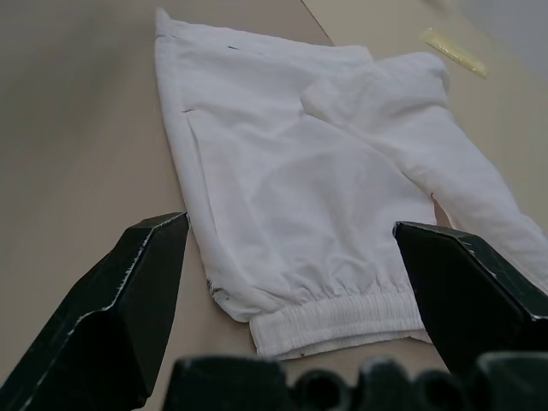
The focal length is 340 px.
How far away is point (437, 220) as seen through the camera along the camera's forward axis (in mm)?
285

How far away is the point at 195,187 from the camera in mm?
247

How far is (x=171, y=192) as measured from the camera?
0.243 metres

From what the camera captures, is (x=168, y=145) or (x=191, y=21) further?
(x=191, y=21)

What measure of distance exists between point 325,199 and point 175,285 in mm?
198

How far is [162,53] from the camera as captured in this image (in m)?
0.313

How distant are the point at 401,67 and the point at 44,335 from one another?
39.8 cm

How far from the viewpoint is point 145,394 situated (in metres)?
0.065

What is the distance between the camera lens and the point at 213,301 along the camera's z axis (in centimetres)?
20.7

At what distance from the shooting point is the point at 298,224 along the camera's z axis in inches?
9.87

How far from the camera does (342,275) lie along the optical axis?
232 millimetres

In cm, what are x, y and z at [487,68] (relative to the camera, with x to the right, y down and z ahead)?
(37.6, -23.5, 58.0)

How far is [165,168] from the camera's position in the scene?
25.3 centimetres

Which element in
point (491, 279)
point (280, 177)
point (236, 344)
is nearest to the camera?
point (491, 279)

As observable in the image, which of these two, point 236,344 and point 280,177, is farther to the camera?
point 280,177

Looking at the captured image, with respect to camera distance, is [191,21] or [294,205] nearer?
[294,205]

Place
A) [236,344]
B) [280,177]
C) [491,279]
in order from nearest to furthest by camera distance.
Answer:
[491,279] → [236,344] → [280,177]

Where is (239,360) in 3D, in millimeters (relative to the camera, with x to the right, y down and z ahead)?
(-5, 24, 51)

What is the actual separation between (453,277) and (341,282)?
0.160m

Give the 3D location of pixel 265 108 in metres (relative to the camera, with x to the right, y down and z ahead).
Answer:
(-0.004, -0.091, 0.322)

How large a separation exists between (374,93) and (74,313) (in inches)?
13.61

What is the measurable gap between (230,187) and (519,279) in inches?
8.29

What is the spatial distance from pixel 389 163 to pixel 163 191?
202 mm
